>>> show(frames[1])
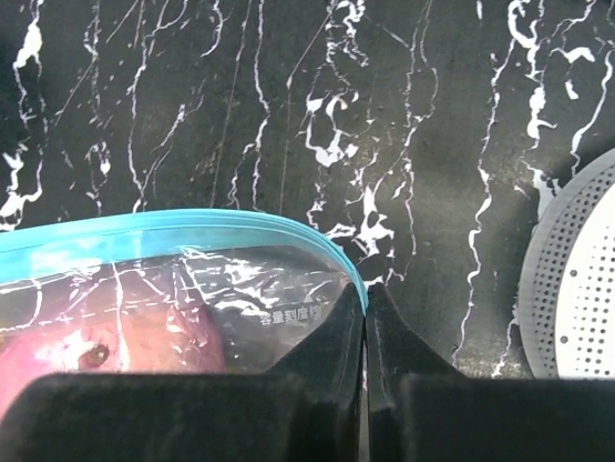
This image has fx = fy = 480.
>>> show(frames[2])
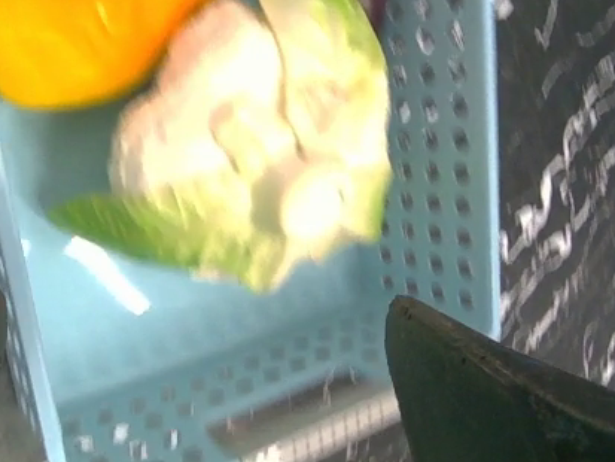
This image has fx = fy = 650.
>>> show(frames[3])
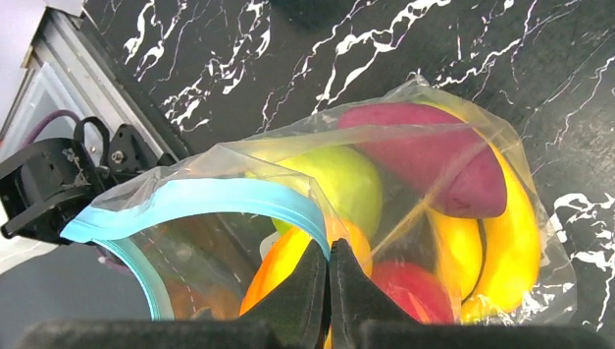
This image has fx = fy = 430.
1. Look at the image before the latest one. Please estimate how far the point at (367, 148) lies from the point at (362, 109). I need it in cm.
1.4 cm
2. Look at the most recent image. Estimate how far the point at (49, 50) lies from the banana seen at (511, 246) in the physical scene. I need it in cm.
64.0 cm
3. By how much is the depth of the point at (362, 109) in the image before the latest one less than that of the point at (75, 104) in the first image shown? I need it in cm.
6.9 cm
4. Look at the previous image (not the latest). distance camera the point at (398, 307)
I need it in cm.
14.4 cm
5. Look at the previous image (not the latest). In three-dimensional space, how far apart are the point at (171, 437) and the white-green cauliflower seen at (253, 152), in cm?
11.3 cm
